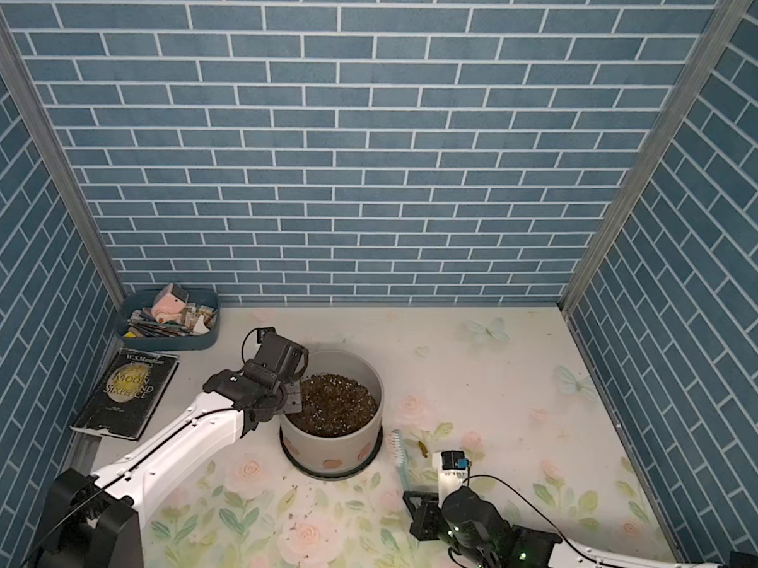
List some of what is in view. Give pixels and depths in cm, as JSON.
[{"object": "white ceramic pot with soil", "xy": [340, 427], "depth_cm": 88.5}, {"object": "black book gold cover", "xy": [124, 401], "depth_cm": 101.9}, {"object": "teal stationery tray", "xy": [151, 321], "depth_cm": 114.8}]
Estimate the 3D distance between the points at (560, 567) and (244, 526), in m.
0.54
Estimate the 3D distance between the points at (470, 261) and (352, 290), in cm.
30.9
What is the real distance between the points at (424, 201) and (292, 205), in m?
0.29
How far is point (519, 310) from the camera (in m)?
1.24
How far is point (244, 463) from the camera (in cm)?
94.8
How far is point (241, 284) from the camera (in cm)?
122.4
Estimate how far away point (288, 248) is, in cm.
113.1
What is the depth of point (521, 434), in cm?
99.7
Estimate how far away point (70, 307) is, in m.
1.02
